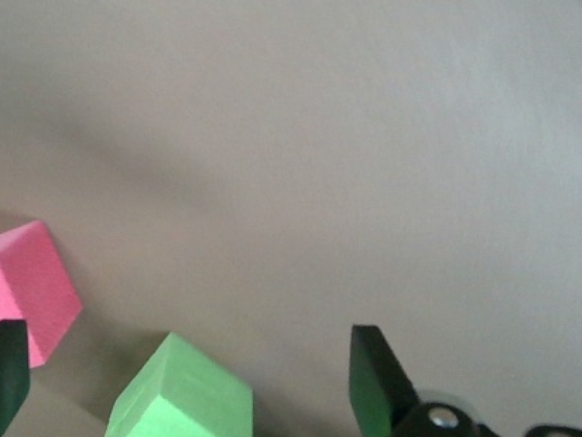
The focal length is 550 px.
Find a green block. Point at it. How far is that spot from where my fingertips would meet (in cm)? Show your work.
Where the fingertips would meet: at (190, 353), depth ≈ 16.4 cm
Green block: at (181, 422), depth ≈ 26.3 cm
Ahead = object depth - fingertip depth = 26.3 - 16.4 = 9.9 cm
Right of the fingertips ≈ -1.1 cm
Down from the fingertips ≈ 7.1 cm
Distance = sqrt(ahead^2 + right^2 + down^2) = sqrt(9.9^2 + (-1.1)^2 + 7.1^2) = 12.2 cm
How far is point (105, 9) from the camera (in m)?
0.291
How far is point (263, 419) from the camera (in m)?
0.328
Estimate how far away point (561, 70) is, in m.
0.280
